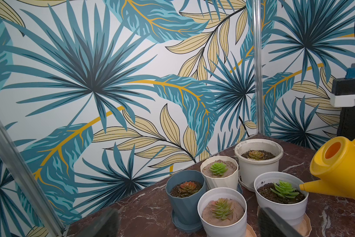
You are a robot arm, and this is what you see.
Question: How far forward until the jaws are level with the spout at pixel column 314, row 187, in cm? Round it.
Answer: 19

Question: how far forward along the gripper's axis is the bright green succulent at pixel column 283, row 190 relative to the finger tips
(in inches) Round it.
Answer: 9

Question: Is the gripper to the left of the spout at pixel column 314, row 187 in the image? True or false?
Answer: True

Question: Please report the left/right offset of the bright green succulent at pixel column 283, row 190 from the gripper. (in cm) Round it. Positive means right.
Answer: +26

